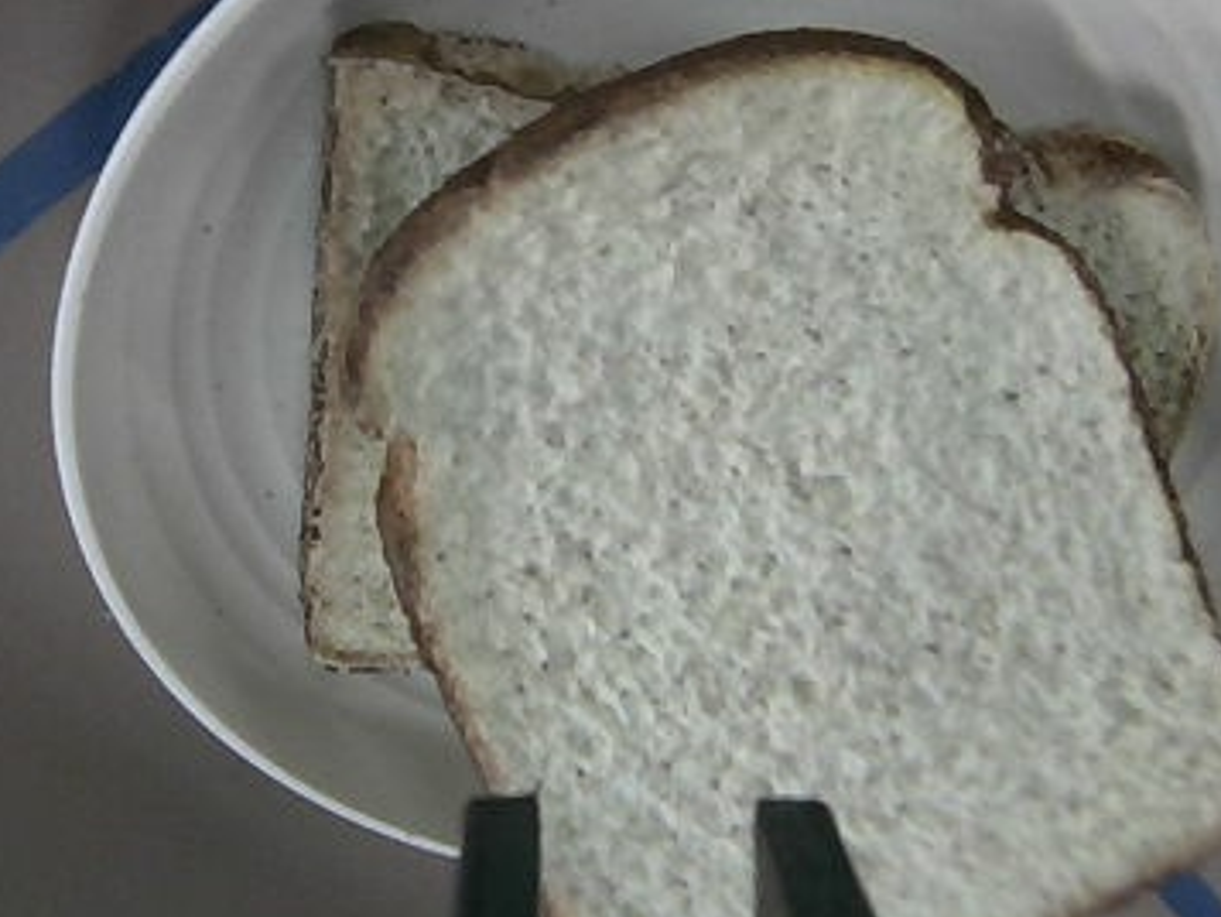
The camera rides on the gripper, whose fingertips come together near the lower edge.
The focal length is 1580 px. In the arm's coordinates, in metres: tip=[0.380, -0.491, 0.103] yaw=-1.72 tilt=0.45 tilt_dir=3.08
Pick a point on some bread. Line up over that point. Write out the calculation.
Bread: at (778, 487)
Where the gripper would land: (604, 568)
Error right in the picture ≈ 0.022 m
Error up in the picture ≈ 0.008 m
Picture right, in the arm's axes = (cos(yaw), sin(yaw)) = (cos(-1.72), sin(-1.72)) = (-0.149, -0.989)
Picture up, in the arm's axes = (-sin(yaw), cos(yaw)) = (0.989, -0.149)
Move = error right · picture right + error up · picture up = 0.022 · (-0.149, -0.989) + 0.008 · (0.989, -0.149) = (0.005, -0.023) m
New position = tip + move = (0.380, -0.491) + (0.005, -0.023) = (0.385, -0.514) m
Distance to move = √(0.005² + (-0.023)²) = 0.024 m
Lined up already (within 0.02 m)? 0.024 ≥ 0.02, so no
